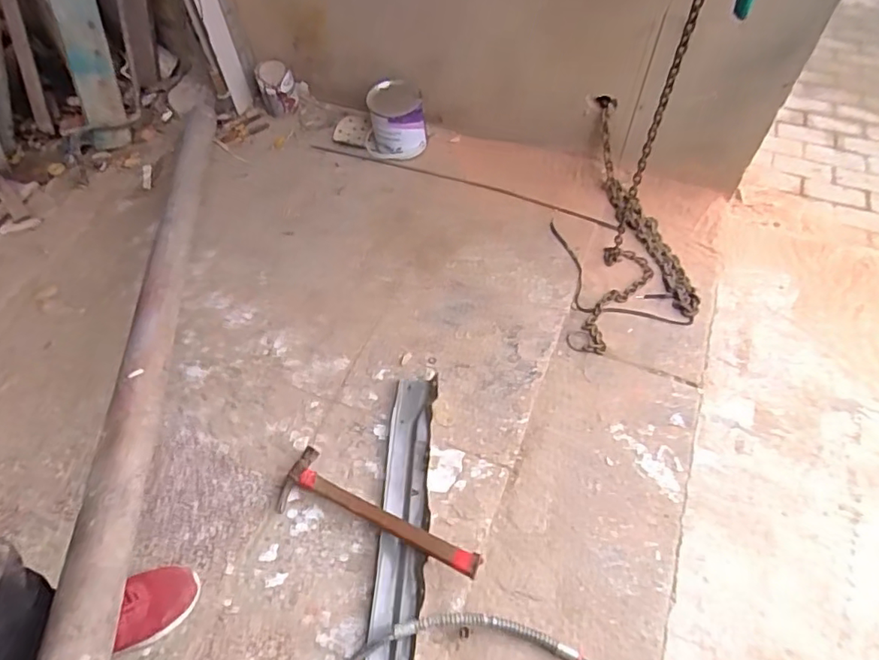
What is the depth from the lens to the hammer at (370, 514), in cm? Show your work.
Edge pixels: (294, 463), (473, 577)
Real span parallel to the image plane ≈ 37.6 cm
Apparent span = √((473 - 294)² + (577 - 463)²) = 212 px
Focal length ≈ 540 px
Distance from the camera = focal length · real span / apparent span = 540 · 37.6 / 212 = 95.8 cm
